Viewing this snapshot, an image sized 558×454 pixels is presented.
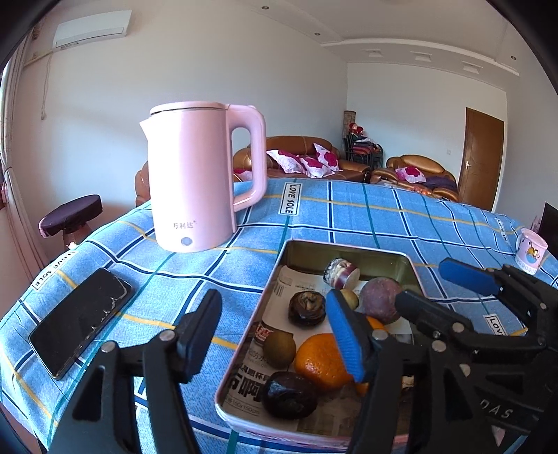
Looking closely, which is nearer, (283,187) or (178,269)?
(178,269)

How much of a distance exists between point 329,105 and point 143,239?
4185 mm

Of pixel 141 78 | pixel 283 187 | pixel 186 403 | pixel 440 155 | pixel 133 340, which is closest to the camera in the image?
pixel 186 403

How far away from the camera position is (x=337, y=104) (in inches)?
139.61

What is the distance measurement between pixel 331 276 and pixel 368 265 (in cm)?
5.5

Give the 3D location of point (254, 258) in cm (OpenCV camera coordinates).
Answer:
(-2.6, 2.6, 28.7)

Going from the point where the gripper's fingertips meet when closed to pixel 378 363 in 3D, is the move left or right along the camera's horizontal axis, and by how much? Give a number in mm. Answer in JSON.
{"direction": "right", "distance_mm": 37}

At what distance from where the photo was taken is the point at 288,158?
2.246 m

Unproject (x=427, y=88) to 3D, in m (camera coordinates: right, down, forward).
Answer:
(2.942, -2.862, 2.469)

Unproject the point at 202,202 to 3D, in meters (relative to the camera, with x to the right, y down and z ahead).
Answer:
(-0.099, -0.052, 0.285)

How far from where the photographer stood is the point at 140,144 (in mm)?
1638

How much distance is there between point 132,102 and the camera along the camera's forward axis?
4.563 ft

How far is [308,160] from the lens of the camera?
2.554 metres

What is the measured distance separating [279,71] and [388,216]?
10.288ft

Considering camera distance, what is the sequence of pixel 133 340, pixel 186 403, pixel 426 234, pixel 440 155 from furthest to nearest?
pixel 440 155, pixel 426 234, pixel 133 340, pixel 186 403

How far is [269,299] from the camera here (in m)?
0.211

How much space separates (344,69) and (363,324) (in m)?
5.132

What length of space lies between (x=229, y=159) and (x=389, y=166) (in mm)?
3899

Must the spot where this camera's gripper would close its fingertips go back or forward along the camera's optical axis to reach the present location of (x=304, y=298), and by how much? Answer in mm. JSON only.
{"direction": "forward", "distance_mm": 60}

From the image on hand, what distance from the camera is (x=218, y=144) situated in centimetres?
27.2

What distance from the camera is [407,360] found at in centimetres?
6.0

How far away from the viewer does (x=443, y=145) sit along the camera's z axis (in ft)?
8.973

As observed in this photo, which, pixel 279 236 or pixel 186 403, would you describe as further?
pixel 279 236

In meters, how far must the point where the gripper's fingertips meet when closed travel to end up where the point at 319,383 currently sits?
0.071

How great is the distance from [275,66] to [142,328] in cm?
334.4

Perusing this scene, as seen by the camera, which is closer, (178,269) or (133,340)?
(133,340)

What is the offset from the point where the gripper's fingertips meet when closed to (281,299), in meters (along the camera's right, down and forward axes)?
(0.009, 0.029, 0.086)
